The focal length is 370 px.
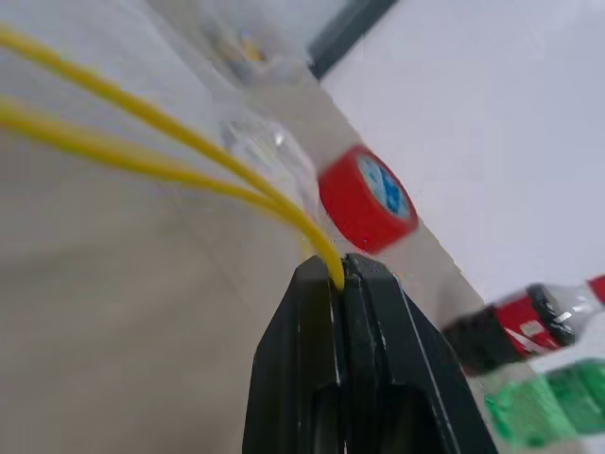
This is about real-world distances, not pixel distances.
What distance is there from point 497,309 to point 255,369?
37.3 centimetres

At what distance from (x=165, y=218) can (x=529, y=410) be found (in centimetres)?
39.3

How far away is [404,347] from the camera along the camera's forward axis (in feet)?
0.200

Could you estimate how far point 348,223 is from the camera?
0.379 meters

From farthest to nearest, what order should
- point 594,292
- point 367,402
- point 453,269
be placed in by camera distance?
point 453,269, point 594,292, point 367,402

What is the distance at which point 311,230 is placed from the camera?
8.4 cm

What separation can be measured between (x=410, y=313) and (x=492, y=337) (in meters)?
0.361

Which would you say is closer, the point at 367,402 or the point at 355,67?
the point at 367,402

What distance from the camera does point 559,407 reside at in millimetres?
348

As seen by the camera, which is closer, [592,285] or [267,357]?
[267,357]

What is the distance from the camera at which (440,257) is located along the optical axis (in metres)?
0.542

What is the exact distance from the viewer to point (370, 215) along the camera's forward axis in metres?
0.370

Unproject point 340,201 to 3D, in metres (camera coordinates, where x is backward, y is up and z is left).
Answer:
(-0.378, 0.026, -0.044)

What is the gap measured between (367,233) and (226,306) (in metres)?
0.196

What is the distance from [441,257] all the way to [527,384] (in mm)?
203

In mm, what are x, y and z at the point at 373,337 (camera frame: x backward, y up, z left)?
(-62, -18, -13)

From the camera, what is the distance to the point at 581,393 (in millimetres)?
338

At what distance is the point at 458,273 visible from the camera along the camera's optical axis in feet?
1.826

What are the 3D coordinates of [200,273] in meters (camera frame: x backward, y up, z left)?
(-0.224, -0.028, 0.058)

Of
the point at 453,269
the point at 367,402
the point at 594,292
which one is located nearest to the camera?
the point at 367,402

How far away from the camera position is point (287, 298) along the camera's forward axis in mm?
72

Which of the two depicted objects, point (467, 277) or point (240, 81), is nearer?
point (240, 81)

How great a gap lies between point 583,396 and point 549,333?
66mm
